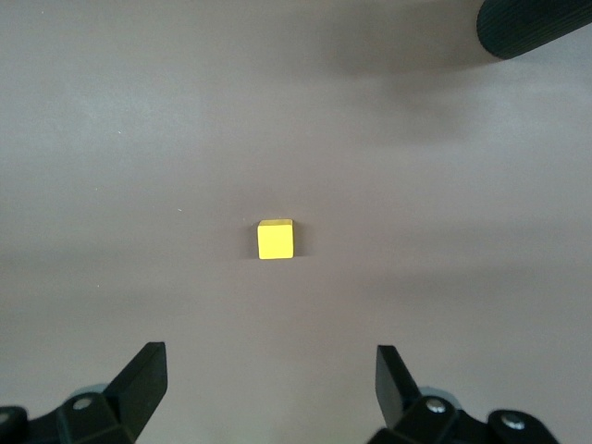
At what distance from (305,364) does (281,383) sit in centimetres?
5.5

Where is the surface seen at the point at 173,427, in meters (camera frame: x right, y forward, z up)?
(-0.224, 0.636, -0.366)

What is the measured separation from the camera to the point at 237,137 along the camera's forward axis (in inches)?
21.13

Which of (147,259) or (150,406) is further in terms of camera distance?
(147,259)

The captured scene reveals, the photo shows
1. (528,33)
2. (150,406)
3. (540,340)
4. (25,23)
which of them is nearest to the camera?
(150,406)

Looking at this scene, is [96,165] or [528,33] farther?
[96,165]

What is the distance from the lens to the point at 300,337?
599 millimetres

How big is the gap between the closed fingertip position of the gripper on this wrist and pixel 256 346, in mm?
467

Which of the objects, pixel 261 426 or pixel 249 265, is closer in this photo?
pixel 249 265

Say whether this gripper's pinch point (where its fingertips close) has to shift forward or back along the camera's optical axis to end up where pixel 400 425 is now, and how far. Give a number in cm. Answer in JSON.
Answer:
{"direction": "back", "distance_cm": 6.7}

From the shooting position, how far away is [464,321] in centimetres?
59.3

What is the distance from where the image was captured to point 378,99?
1.728ft

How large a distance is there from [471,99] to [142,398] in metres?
0.564

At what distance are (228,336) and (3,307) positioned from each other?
377mm

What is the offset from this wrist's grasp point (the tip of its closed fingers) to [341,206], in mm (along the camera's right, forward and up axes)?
(78, 393, 86)

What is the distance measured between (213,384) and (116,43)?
22.11 inches

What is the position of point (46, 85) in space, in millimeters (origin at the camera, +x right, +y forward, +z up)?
(-371, 522, 203)

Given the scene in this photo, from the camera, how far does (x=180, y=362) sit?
23.98 inches

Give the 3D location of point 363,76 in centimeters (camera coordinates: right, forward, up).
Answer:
(9.6, 52.1, 21.5)

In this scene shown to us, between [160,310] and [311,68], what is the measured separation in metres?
0.450

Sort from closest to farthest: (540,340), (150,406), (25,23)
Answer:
(150,406)
(25,23)
(540,340)

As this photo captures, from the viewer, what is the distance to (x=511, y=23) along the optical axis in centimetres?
43.4

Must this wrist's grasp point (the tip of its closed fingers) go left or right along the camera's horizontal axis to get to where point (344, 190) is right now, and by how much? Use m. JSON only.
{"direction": "right", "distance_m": 0.082}

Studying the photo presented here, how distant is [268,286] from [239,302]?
0.056m

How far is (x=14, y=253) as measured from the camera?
22.49 inches

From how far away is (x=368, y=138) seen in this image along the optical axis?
53.7 cm

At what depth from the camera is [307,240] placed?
1.862 feet
